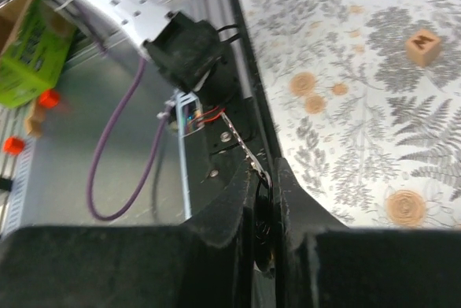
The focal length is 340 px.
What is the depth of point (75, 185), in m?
0.57
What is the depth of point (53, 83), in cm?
71.9
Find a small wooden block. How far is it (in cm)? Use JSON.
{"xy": [422, 44], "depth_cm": 40.5}
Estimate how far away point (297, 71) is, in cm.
49.9
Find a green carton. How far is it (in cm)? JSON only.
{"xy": [12, 68], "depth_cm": 64.7}
